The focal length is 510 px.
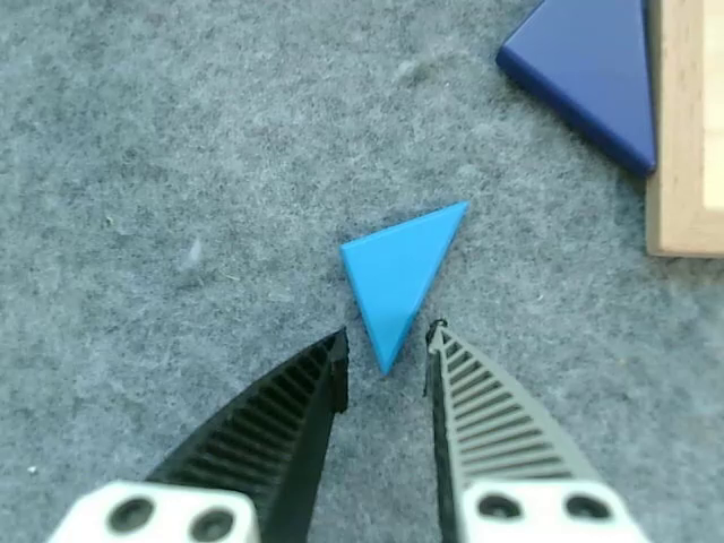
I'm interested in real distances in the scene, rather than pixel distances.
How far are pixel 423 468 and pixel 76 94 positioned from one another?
0.147 metres

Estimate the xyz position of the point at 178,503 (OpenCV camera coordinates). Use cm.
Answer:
(-2.6, 3.3, 7.3)

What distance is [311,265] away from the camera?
0.139 metres

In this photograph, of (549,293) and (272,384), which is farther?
(549,293)

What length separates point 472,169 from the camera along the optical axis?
135mm

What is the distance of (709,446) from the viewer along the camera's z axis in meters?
0.121

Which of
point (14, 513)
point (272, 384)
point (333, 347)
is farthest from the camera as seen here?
point (14, 513)

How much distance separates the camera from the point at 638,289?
0.415 feet

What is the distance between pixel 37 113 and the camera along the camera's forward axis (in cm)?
15.5

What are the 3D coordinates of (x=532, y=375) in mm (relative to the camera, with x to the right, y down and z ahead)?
(43, 26, 129)

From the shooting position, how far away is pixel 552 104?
0.128 meters

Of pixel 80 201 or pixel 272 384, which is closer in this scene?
pixel 272 384

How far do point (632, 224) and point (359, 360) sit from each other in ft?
0.253

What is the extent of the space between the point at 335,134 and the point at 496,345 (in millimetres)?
71

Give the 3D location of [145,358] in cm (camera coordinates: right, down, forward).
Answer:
(-6.1, 2.4, 14.4)

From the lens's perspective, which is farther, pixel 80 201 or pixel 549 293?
pixel 80 201

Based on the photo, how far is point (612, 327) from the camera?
0.127m

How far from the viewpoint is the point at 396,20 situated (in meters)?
0.140

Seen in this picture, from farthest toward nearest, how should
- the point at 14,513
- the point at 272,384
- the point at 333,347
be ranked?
the point at 14,513, the point at 333,347, the point at 272,384

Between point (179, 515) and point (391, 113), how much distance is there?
108 mm

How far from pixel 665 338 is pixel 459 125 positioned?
0.242 ft

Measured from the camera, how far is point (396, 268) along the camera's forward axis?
128 millimetres
